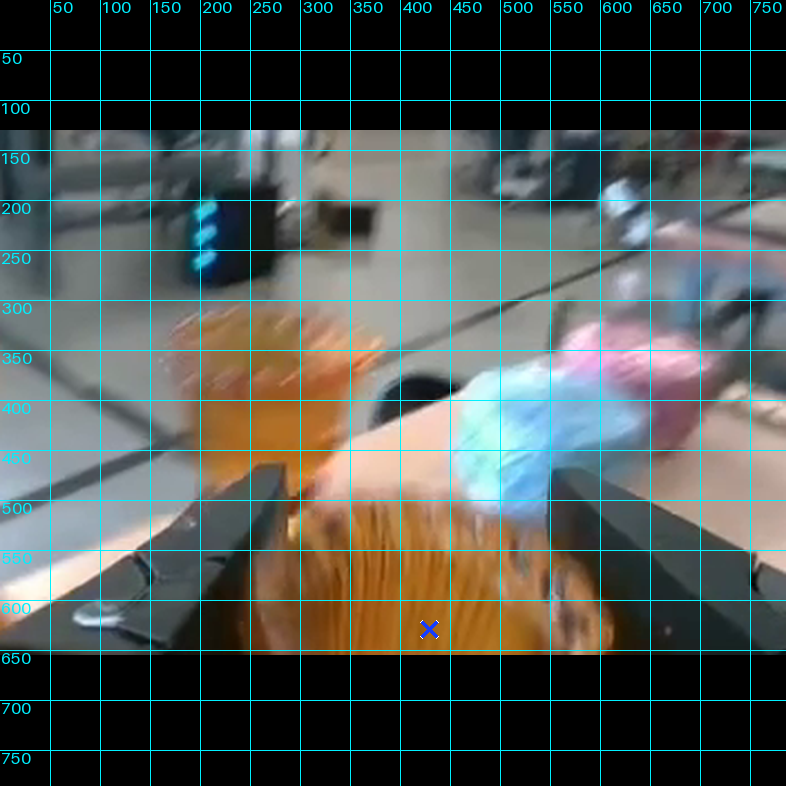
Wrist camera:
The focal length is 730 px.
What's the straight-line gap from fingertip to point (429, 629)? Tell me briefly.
About 2.0 cm straight-line.

